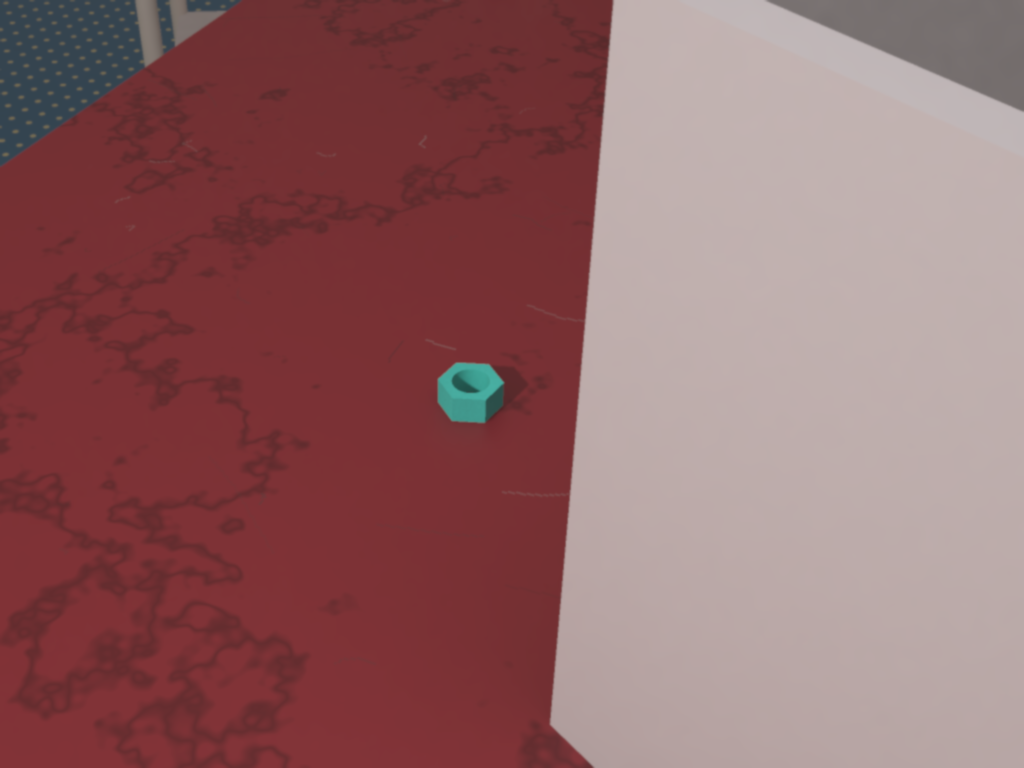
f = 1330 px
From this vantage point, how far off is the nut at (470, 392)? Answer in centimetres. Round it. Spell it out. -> thirty-eight centimetres
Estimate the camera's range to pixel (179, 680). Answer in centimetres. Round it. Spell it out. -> thirty centimetres
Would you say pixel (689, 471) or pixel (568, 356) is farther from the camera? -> pixel (568, 356)
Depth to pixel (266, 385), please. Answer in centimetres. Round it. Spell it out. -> thirty-eight centimetres
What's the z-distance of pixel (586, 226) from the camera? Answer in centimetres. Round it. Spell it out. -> forty-five centimetres
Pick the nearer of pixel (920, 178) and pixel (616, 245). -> pixel (920, 178)
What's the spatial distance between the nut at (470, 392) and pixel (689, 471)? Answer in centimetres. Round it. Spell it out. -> seventeen centimetres
